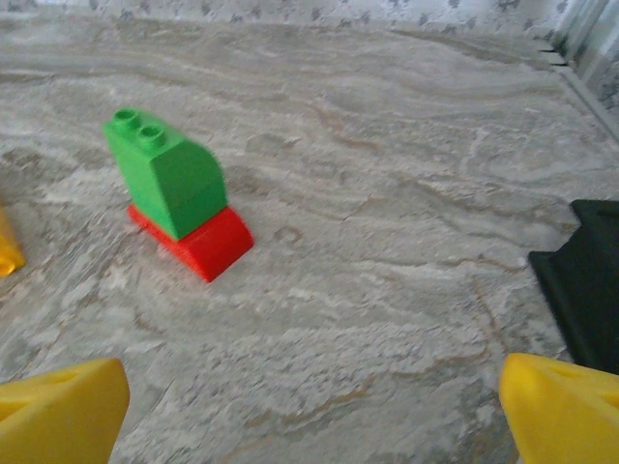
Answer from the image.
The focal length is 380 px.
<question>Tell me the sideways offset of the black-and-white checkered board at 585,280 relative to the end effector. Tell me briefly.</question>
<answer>4.7 in right, approximately.</answer>
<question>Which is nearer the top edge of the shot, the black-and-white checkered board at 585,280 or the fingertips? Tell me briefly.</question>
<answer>The black-and-white checkered board at 585,280 is closer to the top edge than the fingertips.</answer>
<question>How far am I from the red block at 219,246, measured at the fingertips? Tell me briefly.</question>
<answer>Something like 4.0 in.</answer>
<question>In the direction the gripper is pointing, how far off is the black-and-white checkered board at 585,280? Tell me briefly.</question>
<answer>Close to 2.7 in.</answer>
